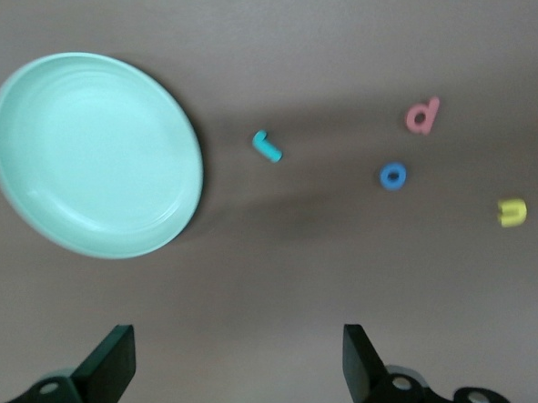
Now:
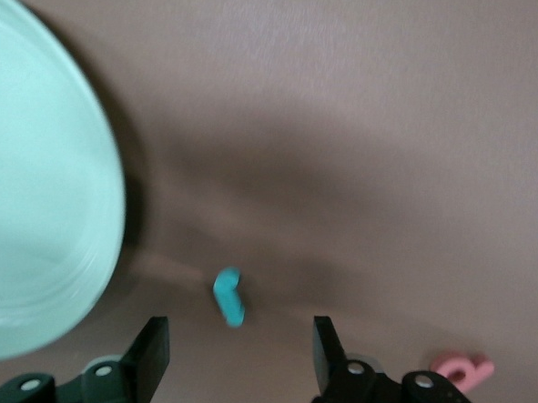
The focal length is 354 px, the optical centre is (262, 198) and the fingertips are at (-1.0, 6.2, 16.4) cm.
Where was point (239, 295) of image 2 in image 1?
[271, 142]
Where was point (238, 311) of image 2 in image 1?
[276, 152]
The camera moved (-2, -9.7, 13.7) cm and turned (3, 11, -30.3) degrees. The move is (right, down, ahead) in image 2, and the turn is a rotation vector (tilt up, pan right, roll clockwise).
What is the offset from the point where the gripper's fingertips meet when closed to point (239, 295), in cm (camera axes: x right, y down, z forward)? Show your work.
In image 1: (271, 142)
Lens distortion: small
Corrected for the turn = (271, 142) rotated by (-3, -11, 30.3) degrees = (228, 154)
Parallax in y = 154 - 295 = -141 px
Pixels from centre = 154 - 198 = -44 px
Depth = (focal length × move down - pixels from centre × move ahead) / parallax = (354 × (-9.7) - (-44) × 13.7) / (-141) = (-3433.8 - (-602.8)) / (-141) = -2831 / (-141) = 20.1 cm
Right of the camera = (x - centre x) × depth / focal length = (239 - 262) × 20.1 / 354 = -1.3 cm
Down from the camera = (y - centre y) × depth / focal length = (295 - 198) × 20.1 / 354 = 5.5 cm
From the fingertips = (right, down, depth) - fingertips = (-1.3, 5.5, 20.1) - (-1.0, 6.2, 16.4) = (-0.3, -0.7, 3.7) cm
Between the fingers? no
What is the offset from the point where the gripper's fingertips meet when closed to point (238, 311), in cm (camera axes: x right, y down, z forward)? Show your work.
In image 1: (276, 152)
Lens distortion: small
Corrected for the turn = (276, 152) rotated by (-3, -11, 30.3) degrees = (228, 165)
Parallax in y = 165 - 311 = -146 px
Pixels from centre = 165 - 198 = -33 px
Depth = (focal length × move down - pixels from centre × move ahead) / parallax = (354 × (-9.7) - (-33) × 13.7) / (-146) = (-3433.8 - (-452.1)) / (-146) = -2981.7 / (-146) = 20.4 cm
Right of the camera = (x - centre x) × depth / focal length = (238 - 262) × 20.4 / 354 = -1.4 cm
Down from the camera = (y - centre y) × depth / focal length = (311 - 198) × 20.4 / 354 = 6.5 cm
From the fingertips = (right, down, depth) - fingertips = (-1.4, 6.5, 20.4) - (-1.0, 6.2, 16.4) = (-0.4, 0.3, 4.0) cm
Between the fingers? no
